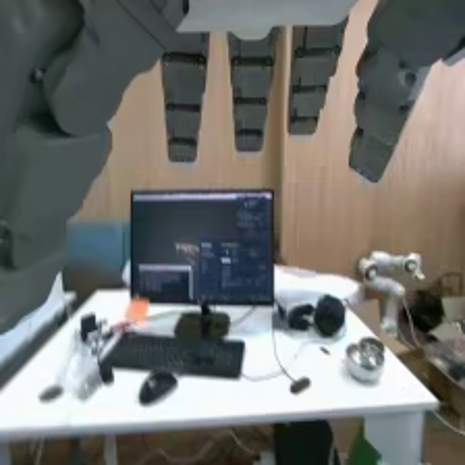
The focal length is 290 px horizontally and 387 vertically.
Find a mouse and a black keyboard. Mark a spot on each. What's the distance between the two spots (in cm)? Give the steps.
Mouse: pixel (156, 387), depth ≈ 76.2 cm
Black keyboard: pixel (204, 358), depth ≈ 89.4 cm
Difference across the image ≈ 11.5 cm
Depth difference = 89.4 - 76.2 = 13.2 cm
Distance = sqrt(difference across the image^2 + depth difference^2) = sqrt(11.5^2 + 13.2^2) = 17.5 cm
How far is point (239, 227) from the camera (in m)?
1.044
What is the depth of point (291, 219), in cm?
256.3
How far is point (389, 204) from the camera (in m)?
2.682
